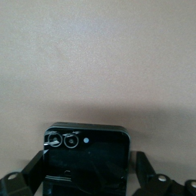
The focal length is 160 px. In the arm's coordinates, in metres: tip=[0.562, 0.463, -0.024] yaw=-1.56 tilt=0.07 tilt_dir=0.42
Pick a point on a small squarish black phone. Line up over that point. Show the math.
Small squarish black phone: pixel (88, 159)
Where the gripper would land: (93, 156)
Gap right in the image ≈ 0.000 m
Gap up in the image ≈ 0.013 m
Image right, in the arm's axes = (cos(yaw), sin(yaw)) = (cos(-1.56), sin(-1.56)) = (0.011, -1.000)
Image up, in the arm's axes = (-sin(yaw), cos(yaw)) = (1.000, 0.011)
Move = gap right * image right + gap up * image up = 0.000 * (0.011, -1.000) + 0.013 * (1.000, 0.011) = (0.013, 0.000) m
New position = tip + move = (0.562, 0.463) + (0.013, 0.000) = (0.575, 0.463) m
Distance to move = sqrt(0.013^2 + 0.000^2) = 0.013 m
Lined up before moving (within 0.02 m)? 0.013 < 0.02, so yes
